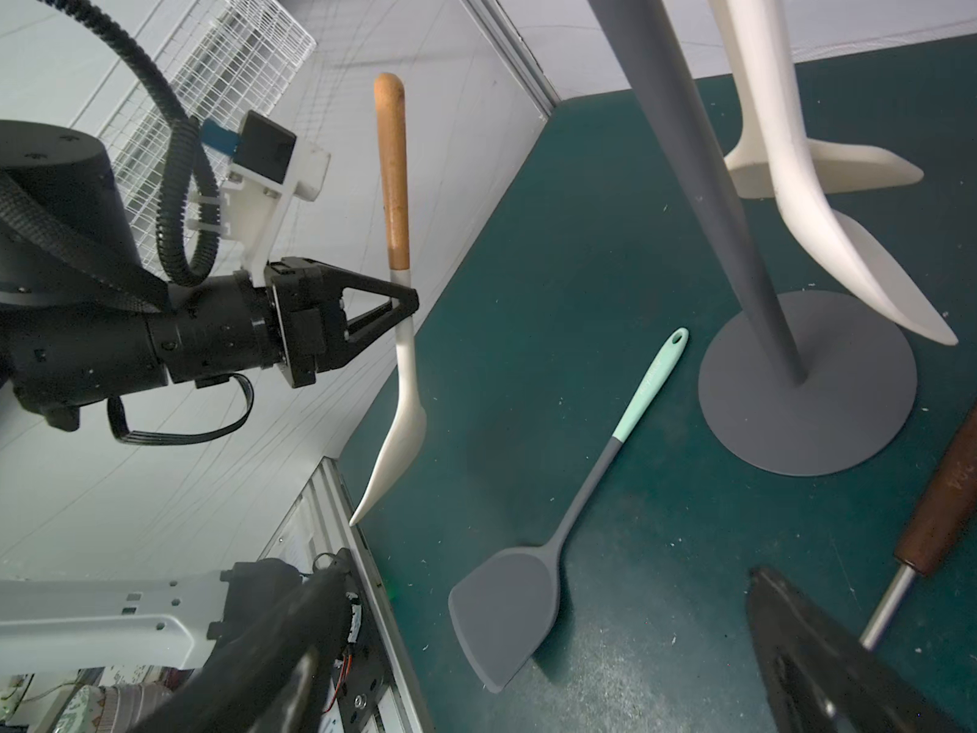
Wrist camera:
fingertip-to-spatula @ [392, 178] displacement - 3.9in to the left, 2.6in up, 9.0in forward
